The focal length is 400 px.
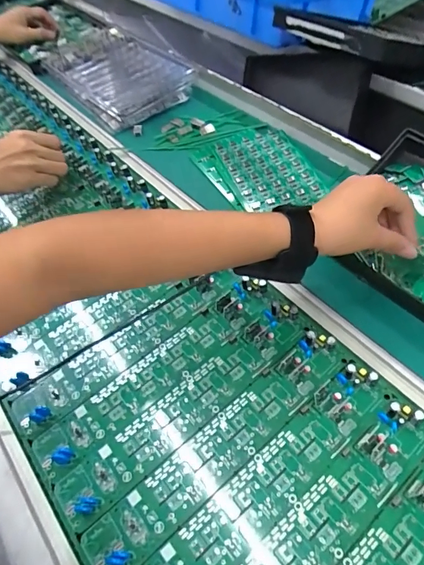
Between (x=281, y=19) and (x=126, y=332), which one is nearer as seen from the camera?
(x=126, y=332)

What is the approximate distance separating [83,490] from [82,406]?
0.07 metres

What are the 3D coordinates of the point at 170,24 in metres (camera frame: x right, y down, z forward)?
(-0.100, -0.624, 0.955)

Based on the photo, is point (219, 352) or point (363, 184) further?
point (219, 352)

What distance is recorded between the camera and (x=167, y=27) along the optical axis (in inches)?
38.57

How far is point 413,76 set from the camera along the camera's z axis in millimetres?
616

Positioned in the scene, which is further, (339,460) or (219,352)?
(219,352)

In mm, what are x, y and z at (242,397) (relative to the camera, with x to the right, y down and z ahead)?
(29, 108, 380)

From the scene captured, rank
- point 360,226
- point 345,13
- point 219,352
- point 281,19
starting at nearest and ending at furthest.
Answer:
1. point 360,226
2. point 219,352
3. point 281,19
4. point 345,13

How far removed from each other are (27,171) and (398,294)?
0.46 meters

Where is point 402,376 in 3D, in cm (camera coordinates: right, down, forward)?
(17.7, 8.7, 37.1)

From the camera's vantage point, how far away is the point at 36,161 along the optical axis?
20.48 inches

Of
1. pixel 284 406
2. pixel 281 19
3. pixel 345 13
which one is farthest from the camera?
pixel 345 13

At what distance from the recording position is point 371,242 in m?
0.34

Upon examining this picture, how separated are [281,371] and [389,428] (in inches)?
4.09

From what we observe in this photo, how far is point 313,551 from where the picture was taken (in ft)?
1.01

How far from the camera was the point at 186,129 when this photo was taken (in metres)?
0.62

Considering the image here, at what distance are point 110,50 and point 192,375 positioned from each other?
2.198 ft

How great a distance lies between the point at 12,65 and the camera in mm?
848

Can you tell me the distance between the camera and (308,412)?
36.4 centimetres

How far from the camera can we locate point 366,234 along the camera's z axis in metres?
0.34

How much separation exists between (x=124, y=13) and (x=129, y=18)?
18 millimetres

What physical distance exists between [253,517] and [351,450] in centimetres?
9.8
